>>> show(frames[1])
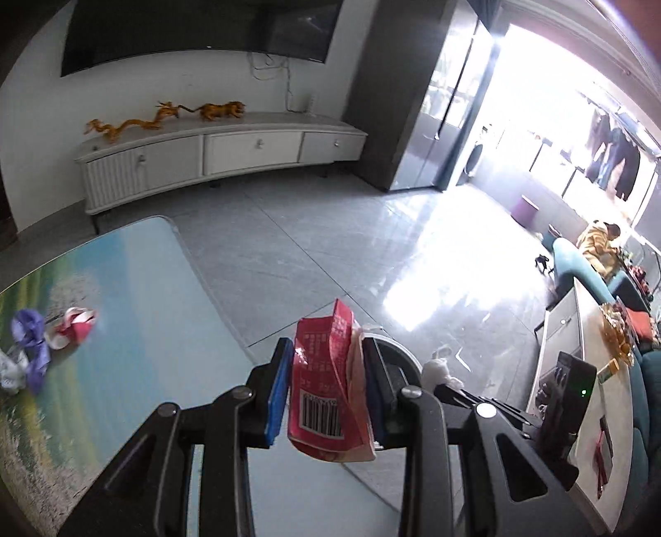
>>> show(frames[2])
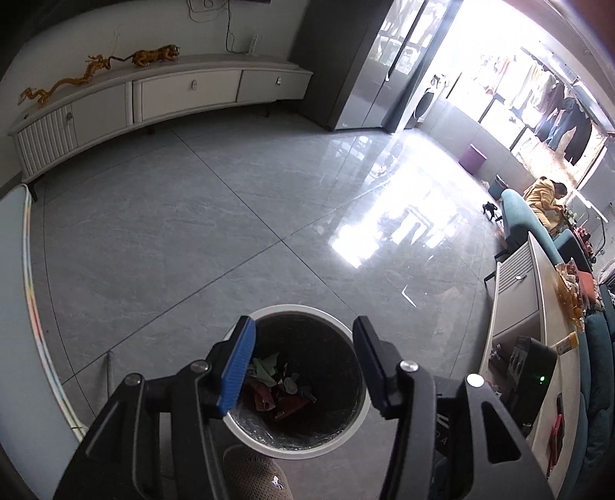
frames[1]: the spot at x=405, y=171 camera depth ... 175 centimetres
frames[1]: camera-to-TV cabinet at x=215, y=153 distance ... 107 centimetres
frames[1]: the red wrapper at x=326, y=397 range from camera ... 9 centimetres
